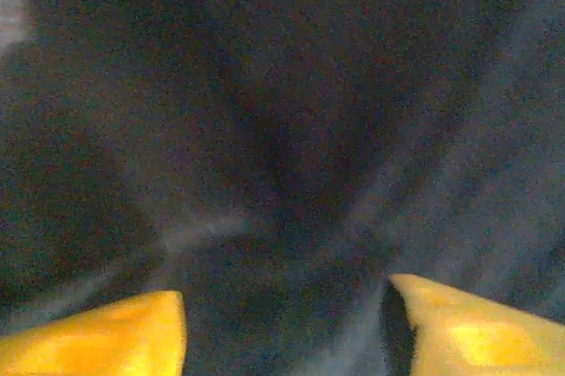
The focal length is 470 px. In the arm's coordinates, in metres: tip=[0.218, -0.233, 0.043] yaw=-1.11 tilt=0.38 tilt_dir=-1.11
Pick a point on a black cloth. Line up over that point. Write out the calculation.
Black cloth: at (310, 73)
Spot straight below the gripper: (241, 224)
Offset right in the image ≈ 0.018 m
Offset up in the image ≈ 0.038 m
Image right, in the arm's axes = (cos(yaw), sin(yaw)) = (cos(-1.11), sin(-1.11)) = (0.445, -0.896)
Image up, in the arm's axes = (-sin(yaw), cos(yaw)) = (0.896, 0.445)
Move = offset right × image right + offset up × image up = 0.018 × (0.445, -0.896) + 0.038 × (0.896, 0.445) = (0.042, 0.001) m
Target = tip + move = (0.218, -0.233) + (0.042, 0.001) = (0.260, -0.232) m
Length of the move = √(0.042² + 0.001²) = 0.042 m
Lined up before the move (within 0.02 m)? 0.042 ≥ 0.02, so no
